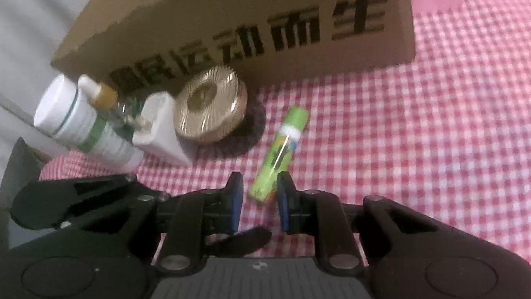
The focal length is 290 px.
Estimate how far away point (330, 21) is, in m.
0.16
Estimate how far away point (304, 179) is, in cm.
17.4
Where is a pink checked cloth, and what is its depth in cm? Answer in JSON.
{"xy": [455, 155], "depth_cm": 13.5}
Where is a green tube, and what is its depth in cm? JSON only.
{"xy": [282, 151], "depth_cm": 18.0}
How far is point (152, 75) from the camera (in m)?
0.23
